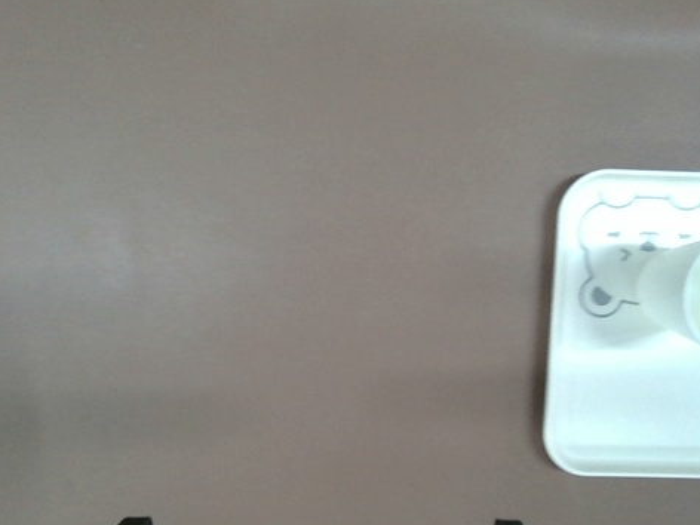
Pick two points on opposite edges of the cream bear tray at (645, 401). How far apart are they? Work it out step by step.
True size ≈ 22.1 cm
Edge pixels: (685, 477), (692, 174)
Size in the image = √((692 − 685)² + (477 − 174)²) = 303 px
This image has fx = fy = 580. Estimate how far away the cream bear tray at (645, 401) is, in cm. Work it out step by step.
Distance from the camera = focal length × true size ÷ size in the image = 580 × 22.1 ÷ 303 = 42.3 cm
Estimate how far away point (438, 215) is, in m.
0.413
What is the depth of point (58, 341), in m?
0.427
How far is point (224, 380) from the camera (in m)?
0.429
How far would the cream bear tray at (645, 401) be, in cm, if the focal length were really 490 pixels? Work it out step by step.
Distance from the camera = focal length × true size ÷ size in the image = 490 × 22.1 ÷ 303 = 35.7 cm
